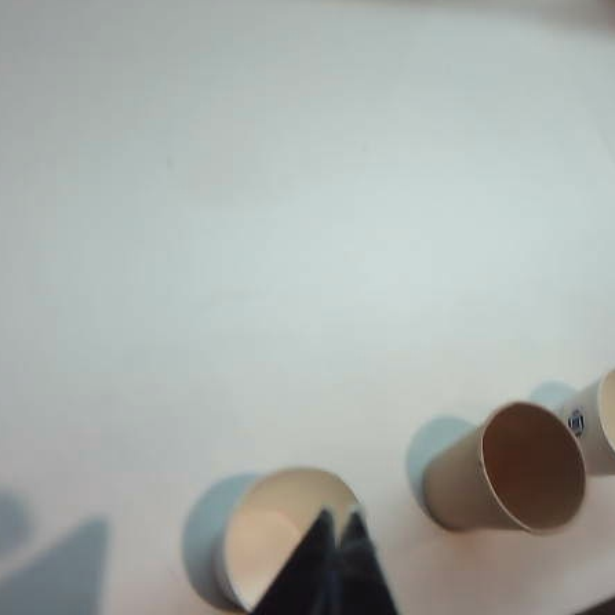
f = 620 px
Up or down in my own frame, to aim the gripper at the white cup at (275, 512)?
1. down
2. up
1
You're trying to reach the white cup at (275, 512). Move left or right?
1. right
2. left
2
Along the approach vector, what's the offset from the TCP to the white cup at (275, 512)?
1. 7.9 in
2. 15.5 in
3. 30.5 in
1
